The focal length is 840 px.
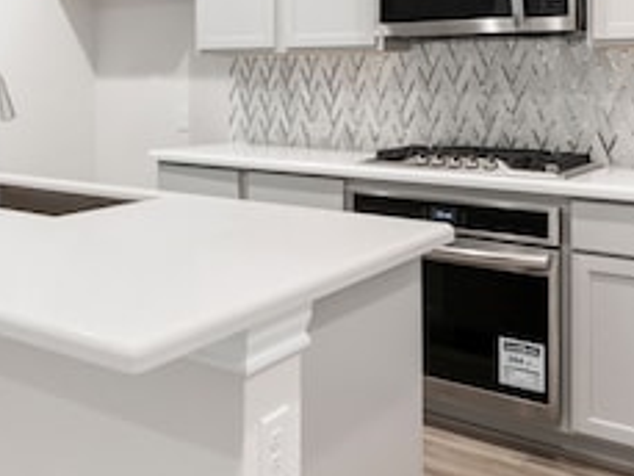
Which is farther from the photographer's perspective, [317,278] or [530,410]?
[530,410]

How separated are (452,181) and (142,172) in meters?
2.02

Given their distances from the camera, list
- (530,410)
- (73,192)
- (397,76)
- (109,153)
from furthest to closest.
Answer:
(109,153) > (397,76) > (530,410) > (73,192)

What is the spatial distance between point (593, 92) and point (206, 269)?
232cm

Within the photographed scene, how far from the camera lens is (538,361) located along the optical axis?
9.82ft

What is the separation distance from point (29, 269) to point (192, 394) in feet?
1.17

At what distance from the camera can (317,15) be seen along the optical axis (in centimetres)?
356

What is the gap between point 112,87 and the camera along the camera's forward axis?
4.45 metres

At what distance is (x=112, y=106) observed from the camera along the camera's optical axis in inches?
176

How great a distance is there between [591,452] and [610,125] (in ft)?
3.82

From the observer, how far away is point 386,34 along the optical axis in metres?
3.34

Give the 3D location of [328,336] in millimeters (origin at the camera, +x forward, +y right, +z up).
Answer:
(1665, 10, -176)

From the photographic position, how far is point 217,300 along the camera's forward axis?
4.25 ft

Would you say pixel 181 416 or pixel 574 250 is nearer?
pixel 181 416

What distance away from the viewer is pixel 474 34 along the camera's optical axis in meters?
3.14

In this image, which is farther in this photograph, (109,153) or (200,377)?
(109,153)

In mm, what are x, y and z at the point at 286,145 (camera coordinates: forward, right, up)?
(4120, -159, 459)

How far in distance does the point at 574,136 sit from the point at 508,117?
26 centimetres

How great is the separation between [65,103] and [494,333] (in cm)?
247

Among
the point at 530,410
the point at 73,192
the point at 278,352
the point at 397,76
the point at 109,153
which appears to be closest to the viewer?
the point at 278,352

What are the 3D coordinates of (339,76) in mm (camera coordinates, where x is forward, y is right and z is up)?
(3922, 93, 759)

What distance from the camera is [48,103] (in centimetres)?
416

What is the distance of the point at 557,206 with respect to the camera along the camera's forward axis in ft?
9.45
